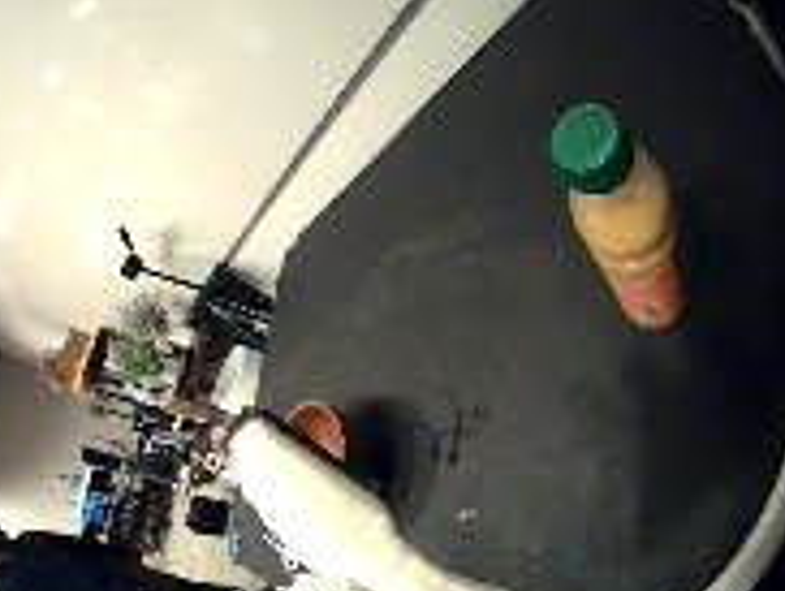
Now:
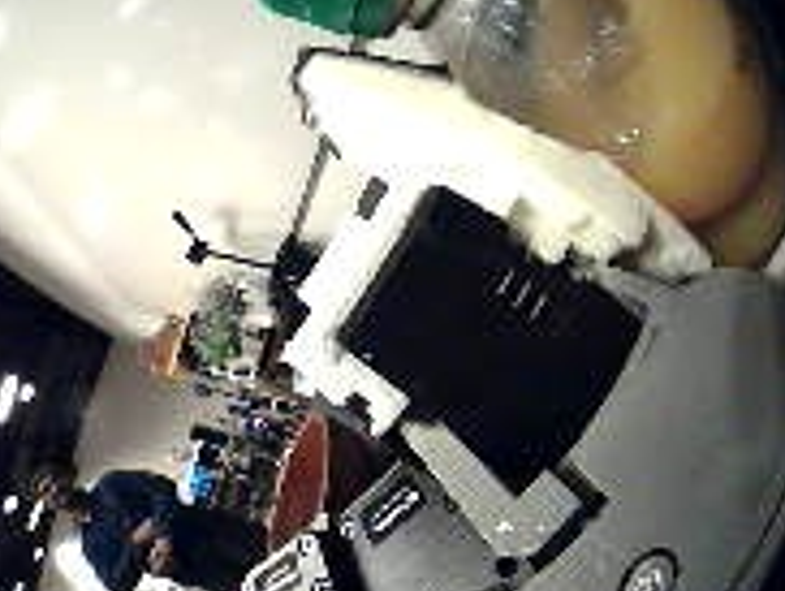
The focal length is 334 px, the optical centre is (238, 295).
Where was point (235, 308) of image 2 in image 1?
[155, 326]
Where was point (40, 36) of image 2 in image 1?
[36, 26]
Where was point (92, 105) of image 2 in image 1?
[63, 107]
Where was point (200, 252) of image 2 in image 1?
[134, 267]
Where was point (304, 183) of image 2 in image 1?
[249, 216]
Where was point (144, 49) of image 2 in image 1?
[139, 68]
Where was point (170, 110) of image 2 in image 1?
[143, 129]
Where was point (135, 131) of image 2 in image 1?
[99, 141]
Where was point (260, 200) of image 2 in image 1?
[204, 226]
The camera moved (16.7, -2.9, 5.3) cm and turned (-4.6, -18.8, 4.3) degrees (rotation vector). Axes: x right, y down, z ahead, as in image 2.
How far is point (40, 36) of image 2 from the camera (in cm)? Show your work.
Match in image 1: (36, 26)
Lens distortion: too large to triangulate
Depth by eye ≈ 64.4 cm
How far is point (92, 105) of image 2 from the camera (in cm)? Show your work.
Match in image 1: (63, 107)
Lens distortion: too large to triangulate
Depth by eye ≈ 87.2 cm
